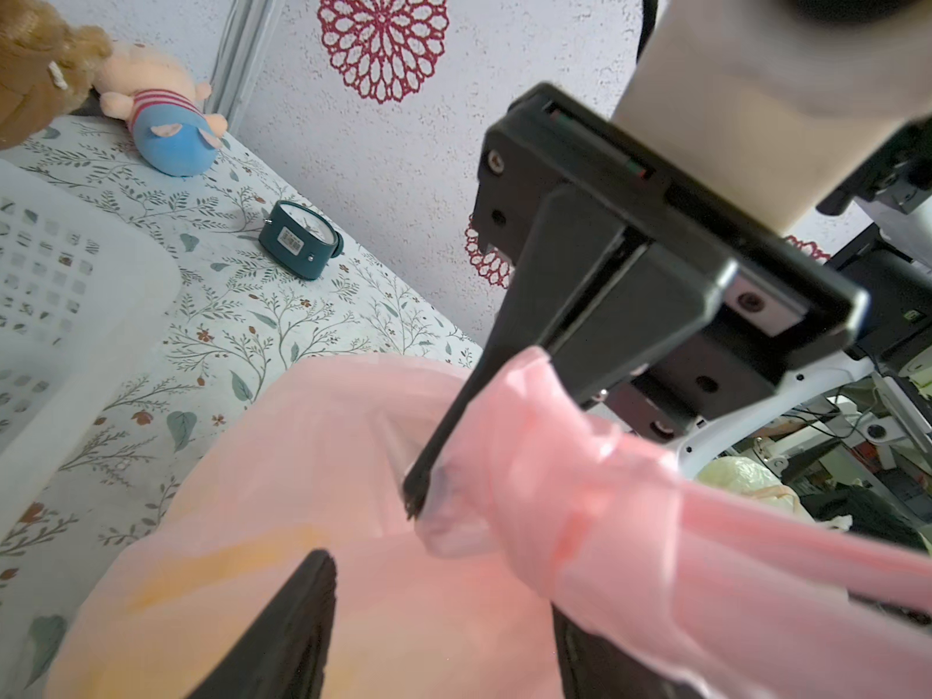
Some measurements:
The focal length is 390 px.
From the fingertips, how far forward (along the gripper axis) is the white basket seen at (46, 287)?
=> 16.4 centimetres more.
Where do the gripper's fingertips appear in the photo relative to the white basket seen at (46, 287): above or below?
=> The gripper's fingertips appear below the white basket seen at (46, 287) in the photo.
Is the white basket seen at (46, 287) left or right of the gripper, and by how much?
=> 24.6 centimetres to the left, roughly.
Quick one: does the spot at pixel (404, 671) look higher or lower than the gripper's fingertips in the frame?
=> The spot at pixel (404, 671) is lower in the frame.
